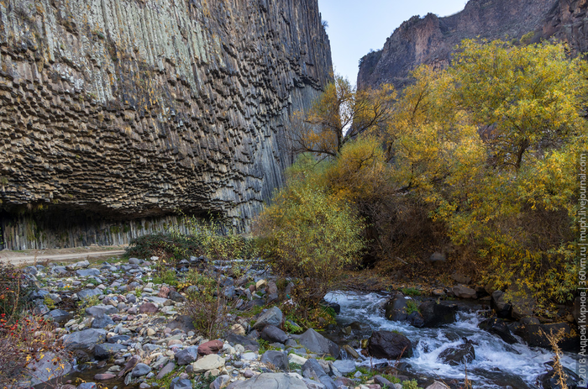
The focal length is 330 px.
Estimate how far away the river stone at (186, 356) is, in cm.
464.8
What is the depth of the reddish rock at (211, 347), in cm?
494.5
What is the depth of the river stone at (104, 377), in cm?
440.6
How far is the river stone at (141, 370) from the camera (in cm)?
447.7
